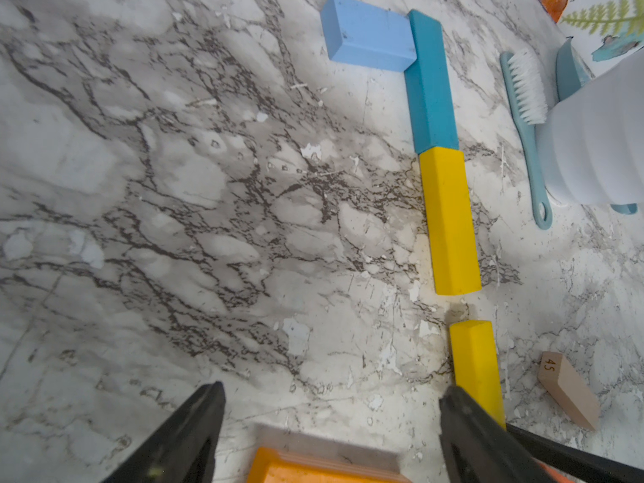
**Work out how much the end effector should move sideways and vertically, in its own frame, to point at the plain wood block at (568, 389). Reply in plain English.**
To center the plain wood block at (568, 389) on the tool axis, the gripper moves 0.194 metres to the right and 0.120 metres down.

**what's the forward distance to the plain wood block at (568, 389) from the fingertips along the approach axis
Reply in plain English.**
The plain wood block at (568, 389) is 0.090 metres ahead.

